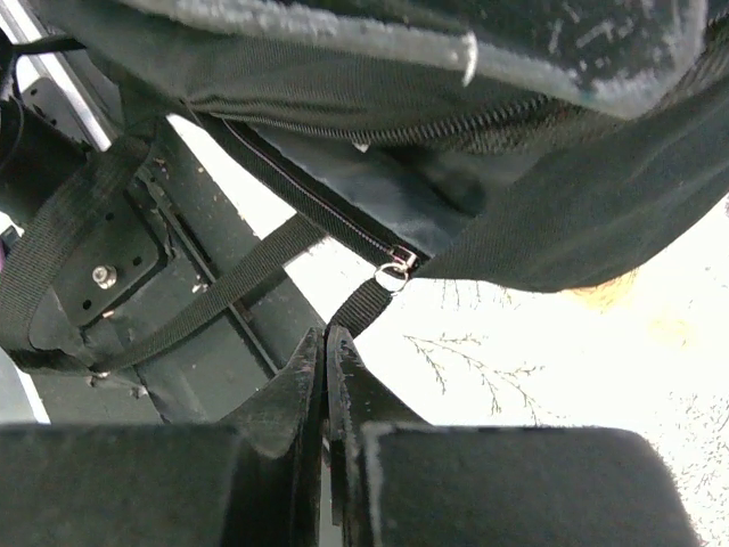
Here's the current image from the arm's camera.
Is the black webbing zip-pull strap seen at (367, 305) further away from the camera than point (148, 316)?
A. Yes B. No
B

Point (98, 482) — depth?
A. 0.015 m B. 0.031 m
B

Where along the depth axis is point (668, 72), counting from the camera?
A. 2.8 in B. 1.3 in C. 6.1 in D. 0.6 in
A

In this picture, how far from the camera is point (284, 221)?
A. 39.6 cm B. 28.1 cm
B

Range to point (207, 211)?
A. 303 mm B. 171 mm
A

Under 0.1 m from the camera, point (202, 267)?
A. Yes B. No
B

